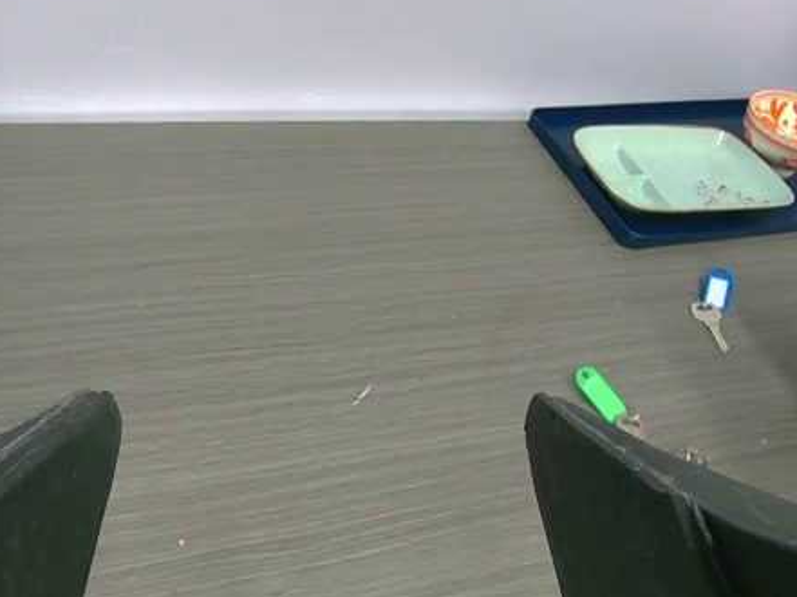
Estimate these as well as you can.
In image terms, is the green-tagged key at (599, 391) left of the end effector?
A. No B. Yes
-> A
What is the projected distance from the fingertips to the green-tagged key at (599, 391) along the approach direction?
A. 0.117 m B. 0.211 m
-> B
